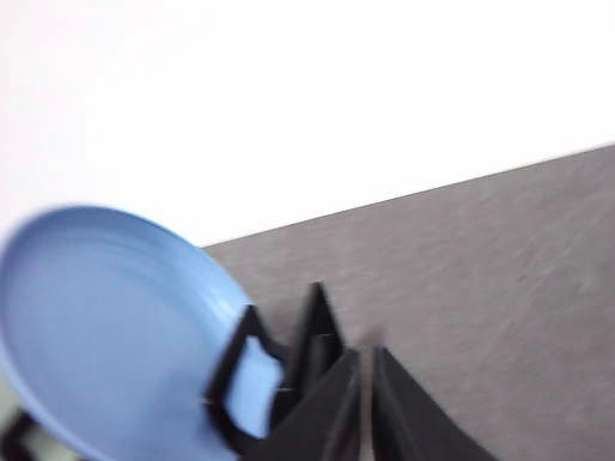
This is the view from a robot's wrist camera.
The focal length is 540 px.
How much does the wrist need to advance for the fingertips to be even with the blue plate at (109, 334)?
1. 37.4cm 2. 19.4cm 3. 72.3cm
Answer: 2
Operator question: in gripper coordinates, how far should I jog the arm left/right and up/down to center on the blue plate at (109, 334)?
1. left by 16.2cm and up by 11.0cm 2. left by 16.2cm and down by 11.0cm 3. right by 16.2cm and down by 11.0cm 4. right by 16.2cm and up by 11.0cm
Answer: 2
